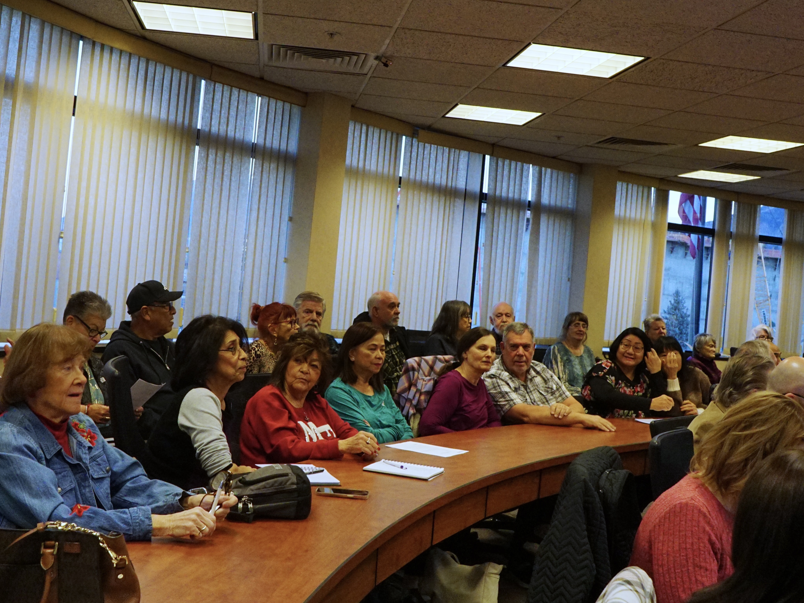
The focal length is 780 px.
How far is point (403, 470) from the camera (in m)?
2.938
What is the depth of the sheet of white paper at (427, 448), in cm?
346.1
